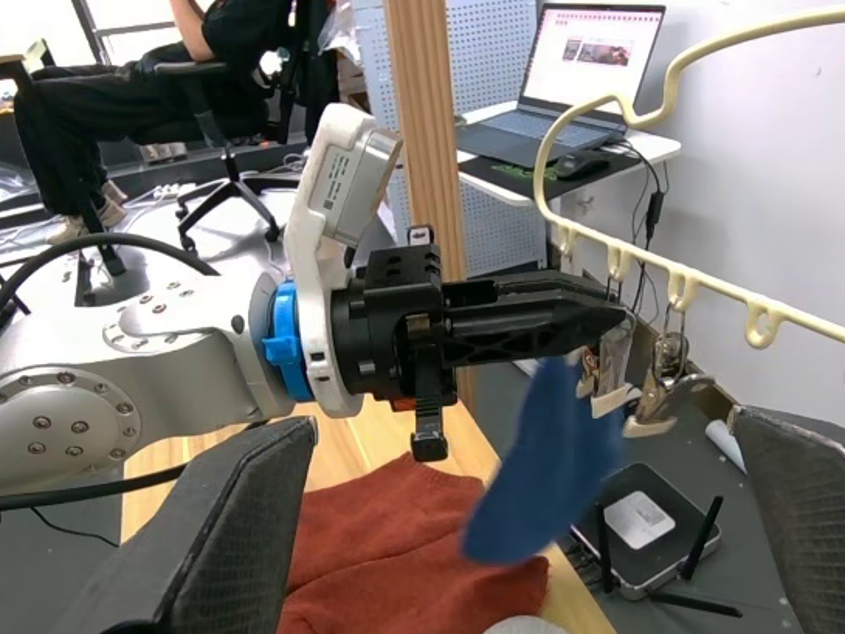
Determine the physical width of the small white box. Use a full sentence.
The real-world width of the small white box is close to 9.7 centimetres.
Where along the depth axis is the small white box, counting from the camera? Use a full sentence.
The camera sees the small white box at a depth of 112.3 centimetres.
Give an estimate of the distance between the laptop and the small white box. Use a full sentence.
A straight line from the laptop to the small white box would be 93.9 centimetres long.
What's the camera's distance to the laptop? Use a full sentence.
The distance from the camera to the laptop is 119.4 centimetres.
